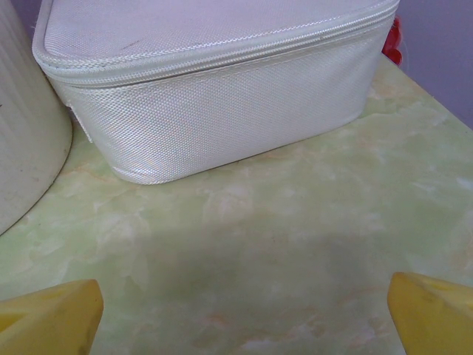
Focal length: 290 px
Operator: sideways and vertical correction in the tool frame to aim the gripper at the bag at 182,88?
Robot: left: 3.3cm and up: 5.0cm
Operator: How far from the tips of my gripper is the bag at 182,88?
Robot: 11.3cm
